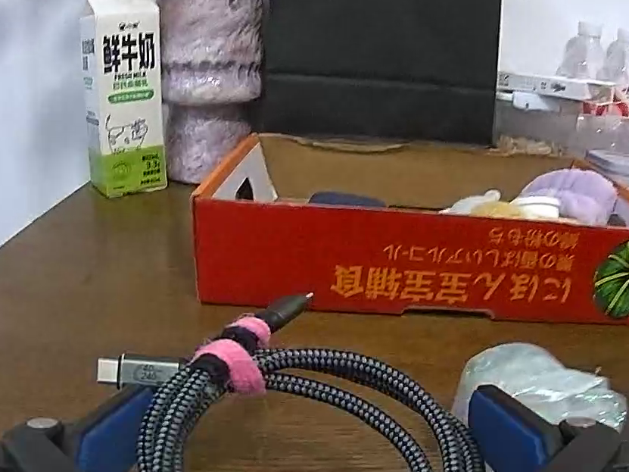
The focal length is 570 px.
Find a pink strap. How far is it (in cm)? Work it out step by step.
Pixel: (247, 379)
Opposite edges: (208, 343), (265, 390)
Apparent size = sqrt((265 - 208)^2 + (390 - 343)^2) = 74 px
True size: about 2.1 cm
Depth = focal length * true size / apparent size = 570 * 2.1 / 74 = 16.2 cm
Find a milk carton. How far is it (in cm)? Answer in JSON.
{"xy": [120, 24], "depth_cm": 52.6}
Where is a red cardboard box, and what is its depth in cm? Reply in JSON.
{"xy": [263, 243], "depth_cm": 34.1}
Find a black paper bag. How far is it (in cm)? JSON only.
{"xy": [385, 0], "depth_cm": 55.8}
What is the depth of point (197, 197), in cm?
34.2
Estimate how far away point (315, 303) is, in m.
0.356
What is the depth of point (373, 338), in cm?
33.0
